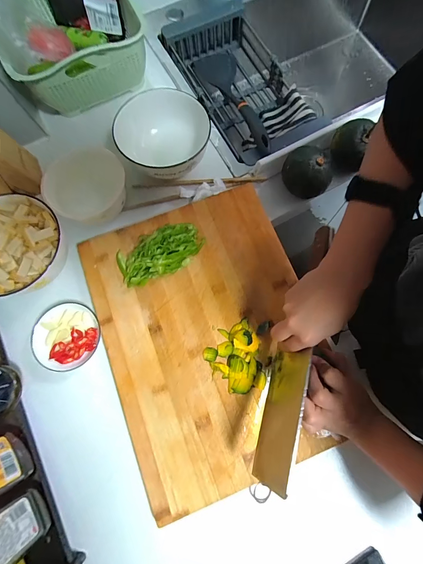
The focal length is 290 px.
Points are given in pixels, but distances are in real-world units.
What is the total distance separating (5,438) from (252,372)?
323 millimetres

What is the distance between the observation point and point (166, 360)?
0.44 m

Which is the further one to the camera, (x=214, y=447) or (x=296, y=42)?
(x=296, y=42)

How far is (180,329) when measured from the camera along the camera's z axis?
0.44 meters

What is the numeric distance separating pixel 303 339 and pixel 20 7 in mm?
683

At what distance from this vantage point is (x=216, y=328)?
0.45 metres

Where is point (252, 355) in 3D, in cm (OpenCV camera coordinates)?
(6.1, 10.7, 42.8)

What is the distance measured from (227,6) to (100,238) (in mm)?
584

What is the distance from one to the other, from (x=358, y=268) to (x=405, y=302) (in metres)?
0.12

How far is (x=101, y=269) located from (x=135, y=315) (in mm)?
91

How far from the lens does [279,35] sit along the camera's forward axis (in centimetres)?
74.9

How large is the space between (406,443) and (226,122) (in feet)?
2.12

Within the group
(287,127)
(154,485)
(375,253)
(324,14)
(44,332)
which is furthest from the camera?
(324,14)

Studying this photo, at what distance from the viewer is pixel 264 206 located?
0.50 meters

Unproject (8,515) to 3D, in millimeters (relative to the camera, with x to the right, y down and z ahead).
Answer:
(-220, 255, 346)

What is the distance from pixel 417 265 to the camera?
0.36 m

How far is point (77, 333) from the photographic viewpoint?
0.46m

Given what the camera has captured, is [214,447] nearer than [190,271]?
Yes

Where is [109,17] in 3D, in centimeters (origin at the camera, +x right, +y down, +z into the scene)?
(-18.7, -48.6, 53.5)

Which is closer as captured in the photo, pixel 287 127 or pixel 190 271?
pixel 190 271

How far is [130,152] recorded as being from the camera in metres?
0.49

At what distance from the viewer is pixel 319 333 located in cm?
31.3

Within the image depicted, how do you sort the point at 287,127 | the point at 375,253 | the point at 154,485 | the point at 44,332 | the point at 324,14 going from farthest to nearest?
the point at 324,14 → the point at 287,127 → the point at 44,332 → the point at 154,485 → the point at 375,253
